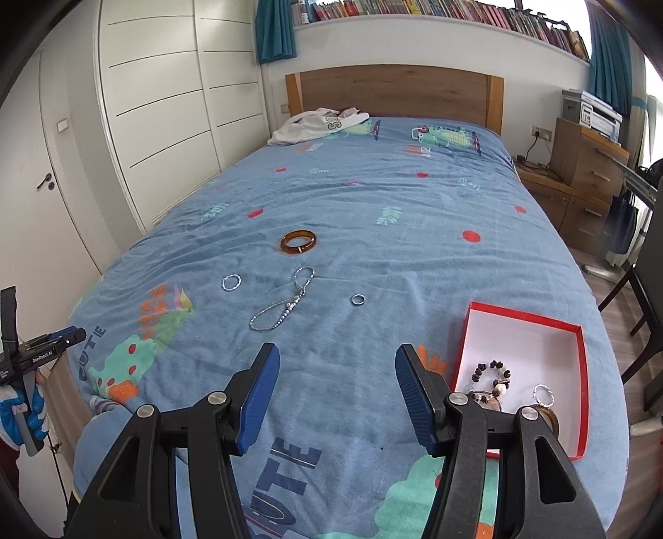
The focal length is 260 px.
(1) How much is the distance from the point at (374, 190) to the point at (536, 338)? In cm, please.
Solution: 57.5 cm.
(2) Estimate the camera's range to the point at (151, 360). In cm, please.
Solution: 34.9 cm.
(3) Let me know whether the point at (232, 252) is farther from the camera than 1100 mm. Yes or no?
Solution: No.
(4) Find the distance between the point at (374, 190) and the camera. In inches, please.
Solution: 27.8 in.
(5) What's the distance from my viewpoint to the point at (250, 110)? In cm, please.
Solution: 157.7 cm.
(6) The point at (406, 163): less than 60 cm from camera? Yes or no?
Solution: No.
